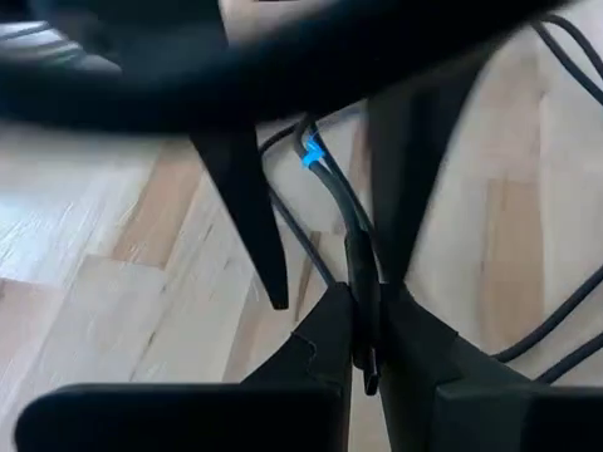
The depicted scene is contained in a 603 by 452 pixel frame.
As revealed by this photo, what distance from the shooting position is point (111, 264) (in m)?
0.207

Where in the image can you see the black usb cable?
(359, 256)

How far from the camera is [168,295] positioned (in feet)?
0.644

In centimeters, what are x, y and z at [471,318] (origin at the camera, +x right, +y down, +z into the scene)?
(7.6, 4.1, 17.8)

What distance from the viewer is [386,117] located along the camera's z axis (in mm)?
101

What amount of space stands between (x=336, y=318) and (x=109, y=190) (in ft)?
0.617

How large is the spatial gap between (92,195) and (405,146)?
0.633 feet

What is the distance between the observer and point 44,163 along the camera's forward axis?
0.788 ft

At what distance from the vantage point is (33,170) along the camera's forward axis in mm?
238

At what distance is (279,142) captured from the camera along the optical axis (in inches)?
9.16

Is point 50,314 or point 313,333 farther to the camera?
point 50,314

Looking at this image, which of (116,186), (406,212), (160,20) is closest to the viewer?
(160,20)

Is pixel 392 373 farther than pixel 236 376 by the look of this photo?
No

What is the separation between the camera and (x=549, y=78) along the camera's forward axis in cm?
23.7

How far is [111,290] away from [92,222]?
0.138 feet

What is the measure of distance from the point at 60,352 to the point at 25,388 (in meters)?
0.019

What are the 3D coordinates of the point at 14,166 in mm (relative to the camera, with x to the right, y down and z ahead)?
(-165, -34, 241)

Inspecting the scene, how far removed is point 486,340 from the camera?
0.173 meters
